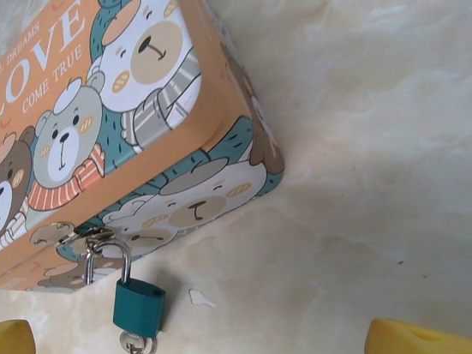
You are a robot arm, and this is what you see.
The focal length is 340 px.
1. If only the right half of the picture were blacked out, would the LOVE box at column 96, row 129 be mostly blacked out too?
No.
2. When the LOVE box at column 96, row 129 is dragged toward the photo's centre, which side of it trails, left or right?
Left.
